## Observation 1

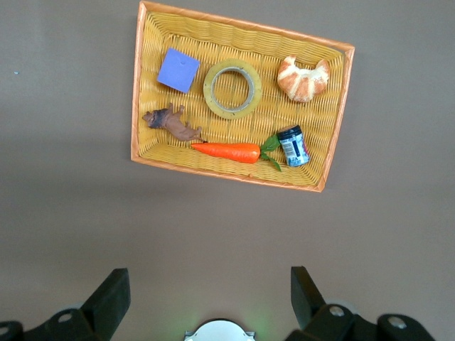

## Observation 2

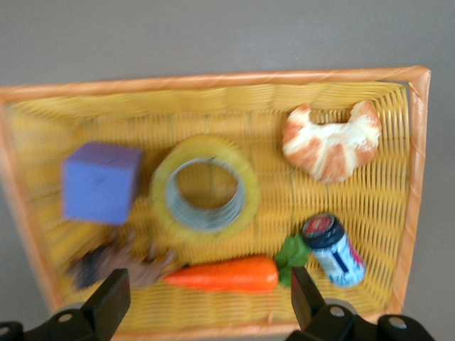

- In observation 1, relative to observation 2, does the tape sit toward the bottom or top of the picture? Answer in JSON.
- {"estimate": "top"}
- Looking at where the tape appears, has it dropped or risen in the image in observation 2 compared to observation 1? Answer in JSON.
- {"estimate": "dropped"}
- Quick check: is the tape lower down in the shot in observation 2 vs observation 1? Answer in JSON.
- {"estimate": "yes"}
